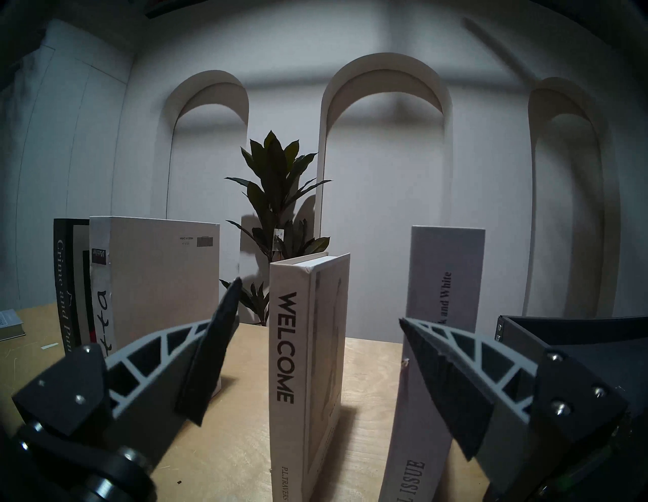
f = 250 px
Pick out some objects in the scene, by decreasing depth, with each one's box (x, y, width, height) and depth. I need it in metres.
green potted plant: [226, 131, 105, 195], 1.272 m
white book: [90, 216, 129, 141], 0.241 m
white book: [268, 252, 82, 250], 0.166 m
grey book: [379, 226, 106, 276], 0.135 m

